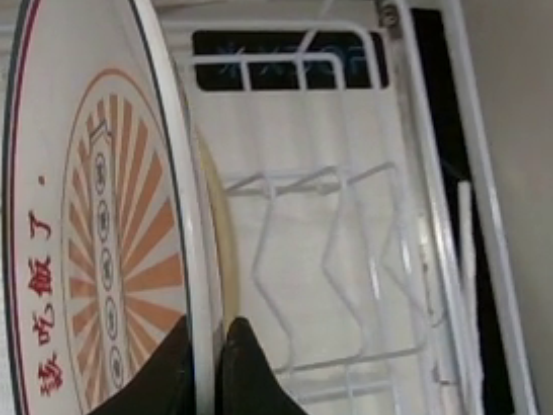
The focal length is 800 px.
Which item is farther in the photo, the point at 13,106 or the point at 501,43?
the point at 501,43

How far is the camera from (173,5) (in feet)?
1.406

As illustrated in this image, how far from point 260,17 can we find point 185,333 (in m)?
0.332

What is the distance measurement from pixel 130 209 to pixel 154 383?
86 mm

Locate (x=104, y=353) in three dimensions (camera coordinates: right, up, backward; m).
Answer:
(-0.045, -0.038, -0.205)

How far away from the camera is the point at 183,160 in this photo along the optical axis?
0.422 ft

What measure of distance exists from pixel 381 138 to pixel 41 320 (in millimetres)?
249

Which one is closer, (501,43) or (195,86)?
(195,86)

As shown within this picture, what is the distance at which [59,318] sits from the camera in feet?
0.759

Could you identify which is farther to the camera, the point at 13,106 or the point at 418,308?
the point at 418,308

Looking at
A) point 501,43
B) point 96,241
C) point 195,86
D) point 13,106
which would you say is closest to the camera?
point 96,241

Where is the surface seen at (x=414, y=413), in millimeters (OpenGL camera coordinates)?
(72, -108, -412)

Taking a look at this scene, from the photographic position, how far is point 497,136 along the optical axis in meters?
0.468

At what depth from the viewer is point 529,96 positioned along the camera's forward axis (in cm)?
43.9

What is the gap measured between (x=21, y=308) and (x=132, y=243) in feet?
0.289

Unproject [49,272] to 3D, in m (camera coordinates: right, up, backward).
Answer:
(-0.069, -0.020, -0.236)

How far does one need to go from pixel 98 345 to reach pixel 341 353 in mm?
220

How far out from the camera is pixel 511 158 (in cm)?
45.9

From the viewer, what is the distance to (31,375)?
249 millimetres

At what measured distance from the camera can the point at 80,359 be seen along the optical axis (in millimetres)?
219

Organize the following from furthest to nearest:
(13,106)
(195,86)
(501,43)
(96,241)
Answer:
1. (501,43)
2. (195,86)
3. (13,106)
4. (96,241)

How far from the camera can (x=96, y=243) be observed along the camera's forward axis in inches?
8.14

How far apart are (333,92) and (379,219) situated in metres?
0.074
